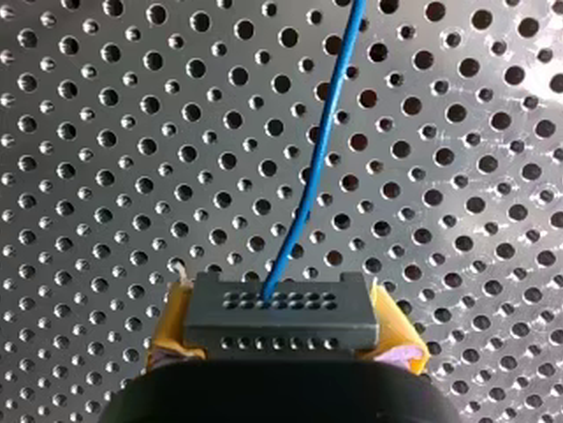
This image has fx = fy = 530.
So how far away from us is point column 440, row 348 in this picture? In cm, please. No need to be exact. 28 cm
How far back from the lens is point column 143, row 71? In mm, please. 248 mm
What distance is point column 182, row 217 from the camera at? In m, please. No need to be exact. 0.27 m
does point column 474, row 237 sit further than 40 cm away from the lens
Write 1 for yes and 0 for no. 0
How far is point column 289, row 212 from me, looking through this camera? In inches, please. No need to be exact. 10 in
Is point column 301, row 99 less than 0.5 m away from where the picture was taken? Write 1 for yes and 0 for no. 1
